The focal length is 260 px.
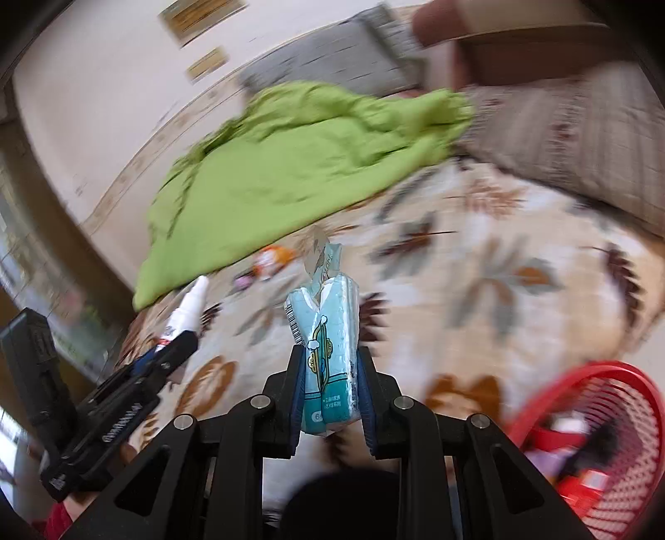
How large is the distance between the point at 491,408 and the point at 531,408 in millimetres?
41

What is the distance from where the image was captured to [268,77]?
640 millimetres

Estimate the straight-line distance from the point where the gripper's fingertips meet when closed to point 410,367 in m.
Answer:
0.14

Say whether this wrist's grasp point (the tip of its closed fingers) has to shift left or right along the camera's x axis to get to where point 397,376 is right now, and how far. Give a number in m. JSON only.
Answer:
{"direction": "right", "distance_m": 0.068}

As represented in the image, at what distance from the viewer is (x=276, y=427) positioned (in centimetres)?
6.8

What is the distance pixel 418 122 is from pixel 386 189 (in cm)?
19.9

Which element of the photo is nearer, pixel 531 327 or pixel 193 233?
pixel 531 327

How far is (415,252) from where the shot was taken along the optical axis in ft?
1.21

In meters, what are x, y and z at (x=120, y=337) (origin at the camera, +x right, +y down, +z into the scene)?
(-1.051, 0.252, 0.963)

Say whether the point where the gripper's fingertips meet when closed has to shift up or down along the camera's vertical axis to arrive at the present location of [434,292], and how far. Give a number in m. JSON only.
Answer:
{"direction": "up", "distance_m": 0.031}

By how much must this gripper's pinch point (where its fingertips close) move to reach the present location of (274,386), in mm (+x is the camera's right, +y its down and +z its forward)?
(-21, 1, -40)

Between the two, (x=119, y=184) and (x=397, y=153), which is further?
(x=119, y=184)

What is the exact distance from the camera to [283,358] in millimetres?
335

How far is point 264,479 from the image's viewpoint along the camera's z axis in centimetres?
22.6

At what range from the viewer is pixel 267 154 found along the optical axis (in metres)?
0.70

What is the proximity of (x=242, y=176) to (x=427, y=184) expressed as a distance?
0.53m

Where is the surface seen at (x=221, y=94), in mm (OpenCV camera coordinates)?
(-424, -774, 737)

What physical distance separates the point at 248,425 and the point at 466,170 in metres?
0.59

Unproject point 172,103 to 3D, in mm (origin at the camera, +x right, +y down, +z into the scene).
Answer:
(-655, -774, 712)

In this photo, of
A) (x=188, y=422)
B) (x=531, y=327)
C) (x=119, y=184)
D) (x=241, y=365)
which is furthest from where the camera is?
(x=119, y=184)

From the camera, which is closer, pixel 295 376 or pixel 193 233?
pixel 295 376

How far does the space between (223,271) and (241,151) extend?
1.380 feet

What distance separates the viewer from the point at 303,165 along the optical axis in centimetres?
66.8

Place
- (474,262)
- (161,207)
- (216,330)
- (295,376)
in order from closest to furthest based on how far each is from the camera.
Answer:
1. (295,376)
2. (474,262)
3. (216,330)
4. (161,207)

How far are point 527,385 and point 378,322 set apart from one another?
18.8 centimetres

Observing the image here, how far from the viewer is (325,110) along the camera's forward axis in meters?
0.65

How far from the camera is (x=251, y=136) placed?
771 mm
